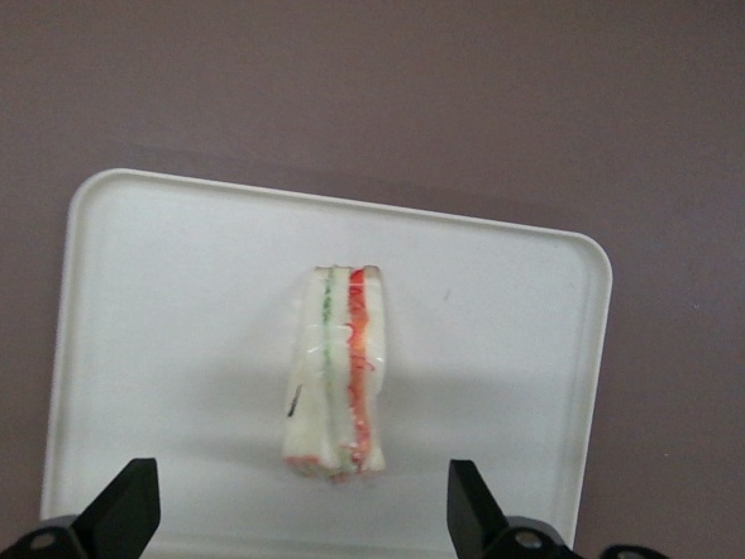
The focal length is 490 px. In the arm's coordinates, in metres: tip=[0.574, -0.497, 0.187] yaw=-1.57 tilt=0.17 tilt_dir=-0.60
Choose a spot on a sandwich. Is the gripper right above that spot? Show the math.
Sandwich: at (338, 374)
Where the gripper would land: (301, 388)
Gap right in the picture ≈ 0.023 m
Gap up in the picture ≈ 0.009 m
Picture right, in the arm's axes = (cos(yaw), sin(yaw)) = (cos(-1.57), sin(-1.57)) = (0.001, -1.000)
Picture up, in the arm's axes = (-sin(yaw), cos(yaw)) = (1.000, 0.001)
Move = gap right · picture right + gap up · picture up = 0.023 · (0.001, -1.000) + 0.009 · (1.000, 0.001) = (0.009, -0.023) m
New position = tip + move = (0.574, -0.497) + (0.009, -0.023) = (0.583, -0.520) m
Distance to move = √(0.009² + (-0.023)²) = 0.025 m
Lined up (within 0.02 m)? 0.025 ≥ 0.02, so no
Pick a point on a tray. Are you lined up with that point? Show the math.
Tray: at (163, 329)
Where the gripper would land: (301, 388)
Gap right in the picture ≈ -0.092 m
Gap up in the picture ≈ 0.036 m
Picture right, in the arm's axes = (cos(yaw), sin(yaw)) = (cos(-1.57), sin(-1.57)) = (0.001, -1.000)
Picture up, in the arm's axes = (-sin(yaw), cos(yaw)) = (1.000, 0.001)
Move = gap right · picture right + gap up · picture up = -0.092 · (0.001, -1.000) + 0.036 · (1.000, 0.001) = (0.036, 0.092) m
New position = tip + move = (0.574, -0.497) + (0.036, 0.092) = (0.610, -0.405) m
Distance to move = √(0.036² + 0.092²) = 0.099 m
Lined up (within 0.02 m)? 0.099 ≥ 0.02, so no
